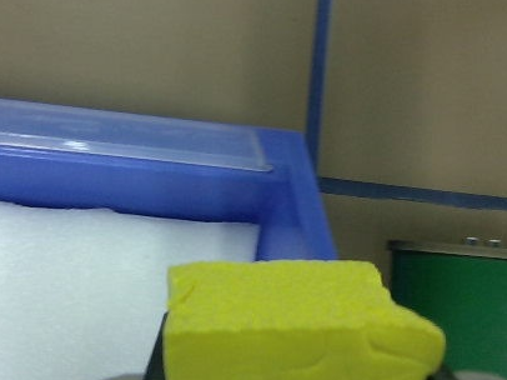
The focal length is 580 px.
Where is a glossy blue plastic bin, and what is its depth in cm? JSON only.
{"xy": [25, 153], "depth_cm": 29.2}
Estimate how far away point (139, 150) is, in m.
0.305
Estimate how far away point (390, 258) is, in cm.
39.6
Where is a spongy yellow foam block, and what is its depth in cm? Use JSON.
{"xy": [280, 346], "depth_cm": 11.8}
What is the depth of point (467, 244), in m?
0.409
